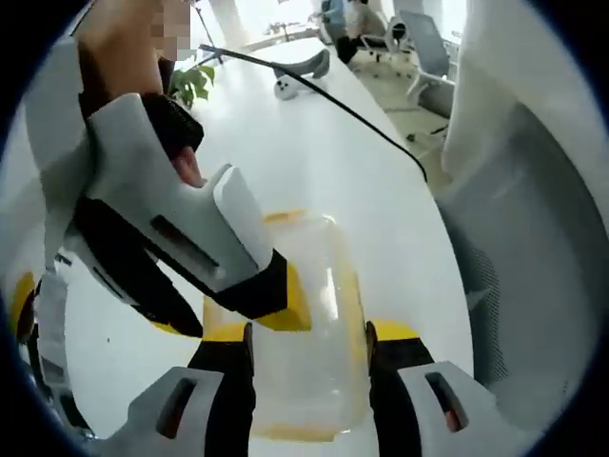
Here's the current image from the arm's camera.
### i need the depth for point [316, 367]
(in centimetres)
16.3 centimetres

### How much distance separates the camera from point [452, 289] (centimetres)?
17.0 centimetres

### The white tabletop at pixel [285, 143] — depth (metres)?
0.326 metres

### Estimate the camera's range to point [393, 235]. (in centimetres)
21.4 centimetres

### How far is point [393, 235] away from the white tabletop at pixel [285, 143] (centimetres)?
23.4 centimetres

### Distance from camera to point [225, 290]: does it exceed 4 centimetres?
yep

